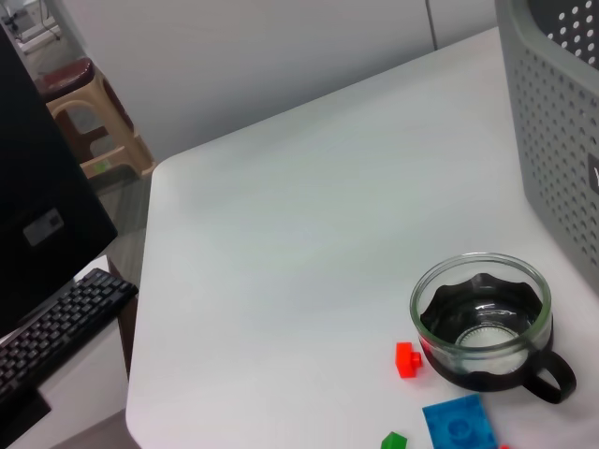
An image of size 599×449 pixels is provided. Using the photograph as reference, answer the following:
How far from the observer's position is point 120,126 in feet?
7.727

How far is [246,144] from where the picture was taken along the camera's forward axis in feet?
2.184

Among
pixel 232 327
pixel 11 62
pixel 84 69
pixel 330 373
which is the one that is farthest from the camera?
pixel 84 69

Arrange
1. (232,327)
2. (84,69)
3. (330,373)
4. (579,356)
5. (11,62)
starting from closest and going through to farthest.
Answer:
(579,356)
(330,373)
(232,327)
(11,62)
(84,69)

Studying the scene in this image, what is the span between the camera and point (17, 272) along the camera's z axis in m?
0.713

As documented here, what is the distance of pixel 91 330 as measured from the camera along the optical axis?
800mm

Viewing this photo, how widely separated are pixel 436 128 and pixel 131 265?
1582 millimetres

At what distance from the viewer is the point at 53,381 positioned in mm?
764

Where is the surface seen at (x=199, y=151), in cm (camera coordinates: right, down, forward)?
(-12.9, -9.4, 69.5)

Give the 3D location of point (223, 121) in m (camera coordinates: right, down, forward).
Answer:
(-0.108, -0.141, 0.747)

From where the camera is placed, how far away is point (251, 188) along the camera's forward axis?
58.5 centimetres

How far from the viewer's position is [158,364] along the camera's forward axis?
43.3 cm

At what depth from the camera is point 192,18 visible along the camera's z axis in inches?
26.21

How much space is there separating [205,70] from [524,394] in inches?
21.33

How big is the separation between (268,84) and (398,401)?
1.603ft

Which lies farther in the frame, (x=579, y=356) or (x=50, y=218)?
(x=50, y=218)

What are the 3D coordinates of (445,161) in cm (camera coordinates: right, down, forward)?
(12.5, -5.9, 50.5)

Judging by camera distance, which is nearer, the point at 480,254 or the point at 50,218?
the point at 480,254

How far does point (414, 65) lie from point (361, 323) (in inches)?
15.56

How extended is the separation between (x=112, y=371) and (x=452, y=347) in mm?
558

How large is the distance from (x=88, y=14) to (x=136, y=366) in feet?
1.412

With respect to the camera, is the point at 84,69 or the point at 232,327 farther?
the point at 84,69

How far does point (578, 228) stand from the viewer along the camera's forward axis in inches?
13.07
